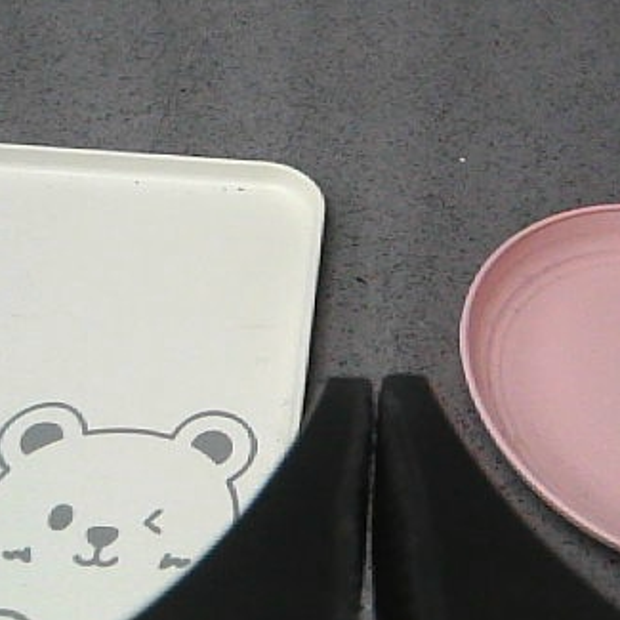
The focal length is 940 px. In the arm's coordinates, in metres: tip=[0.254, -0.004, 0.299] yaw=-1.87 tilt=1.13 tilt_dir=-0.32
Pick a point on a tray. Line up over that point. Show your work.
Tray: at (37, 350)
Going straight down, the gripper lands: below the picture
Error right in the picture: about -0.134 m
Error up in the picture: about 0.184 m
Picture right, in the arm's axes = (cos(yaw), sin(yaw)) = (cos(-1.87), sin(-1.87)) = (-0.295, -0.956)
Picture up, in the arm's axes = (-sin(yaw), cos(yaw)) = (0.956, -0.295)
Move = error right * picture right + error up * picture up = -0.134 * (-0.295, -0.956) + 0.184 * (0.956, -0.295) = (0.215, 0.074) m
New position = tip + move = (0.254, -0.004) + (0.215, 0.074) = (0.469, 0.070) m
Distance to move = sqrt(0.215^2 + 0.074^2) = 0.227 m
Lined up already (within 0.02 m)? 0.227 >= 0.02, so no
